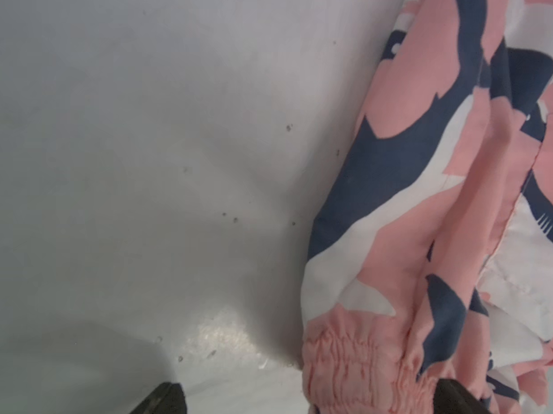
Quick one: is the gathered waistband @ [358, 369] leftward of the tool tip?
Nope.
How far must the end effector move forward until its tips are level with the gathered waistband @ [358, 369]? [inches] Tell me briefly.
0.4 inches ahead.
